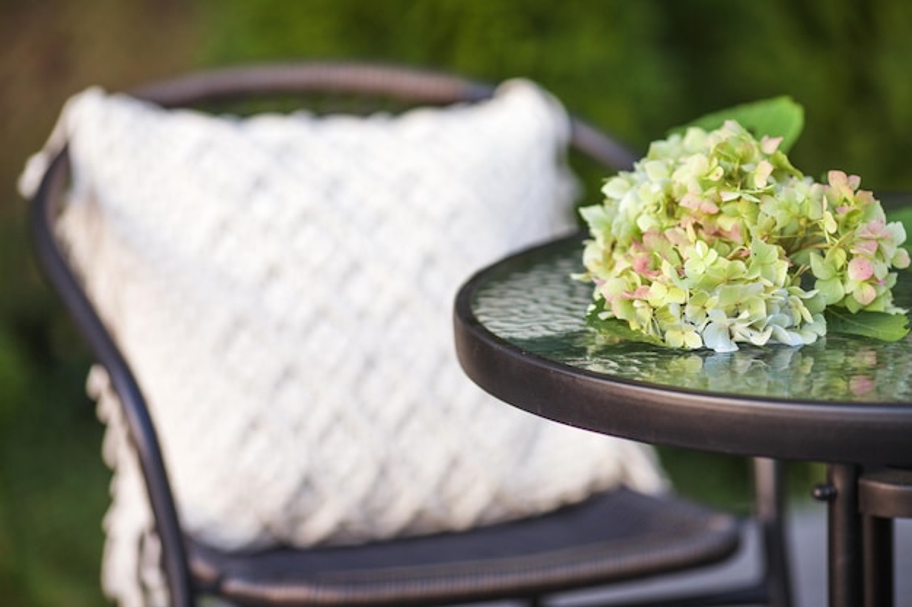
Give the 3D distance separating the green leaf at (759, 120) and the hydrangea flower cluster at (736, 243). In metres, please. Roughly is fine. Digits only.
0.2
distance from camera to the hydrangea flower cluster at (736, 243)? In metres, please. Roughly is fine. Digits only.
1.3
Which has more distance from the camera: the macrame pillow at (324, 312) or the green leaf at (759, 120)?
macrame pillow
